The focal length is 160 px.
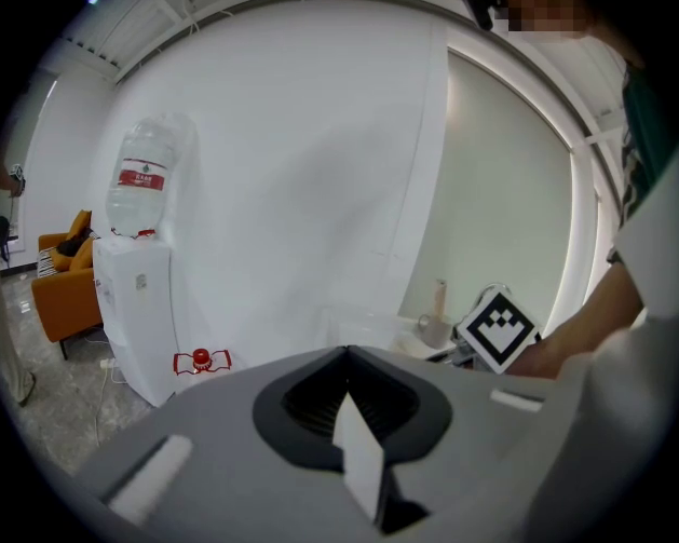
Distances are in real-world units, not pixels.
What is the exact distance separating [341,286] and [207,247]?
0.536 m

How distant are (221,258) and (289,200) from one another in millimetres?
337

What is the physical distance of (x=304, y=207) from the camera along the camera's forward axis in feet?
1.605

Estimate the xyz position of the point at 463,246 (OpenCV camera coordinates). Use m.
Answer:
(0.574, -0.114, 0.641)

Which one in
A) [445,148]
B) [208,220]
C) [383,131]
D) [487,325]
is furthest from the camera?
[445,148]

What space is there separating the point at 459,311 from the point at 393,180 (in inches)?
27.05

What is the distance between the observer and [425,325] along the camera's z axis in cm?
48.1

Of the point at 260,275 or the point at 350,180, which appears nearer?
the point at 350,180

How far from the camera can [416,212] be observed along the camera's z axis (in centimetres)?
47.5

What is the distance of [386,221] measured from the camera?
0.485 meters

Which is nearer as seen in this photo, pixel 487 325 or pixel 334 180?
pixel 487 325

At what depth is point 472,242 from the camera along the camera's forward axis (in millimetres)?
636

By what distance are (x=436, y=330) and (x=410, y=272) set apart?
0.203 meters

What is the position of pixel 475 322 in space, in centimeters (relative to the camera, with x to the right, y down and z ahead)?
(13.3, 5.0, 12.9)

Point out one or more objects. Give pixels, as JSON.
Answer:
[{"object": "water dispenser", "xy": [135, 317]}]

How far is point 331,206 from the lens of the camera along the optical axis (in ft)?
1.591

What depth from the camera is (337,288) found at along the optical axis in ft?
1.726

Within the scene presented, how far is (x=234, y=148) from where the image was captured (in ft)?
1.509
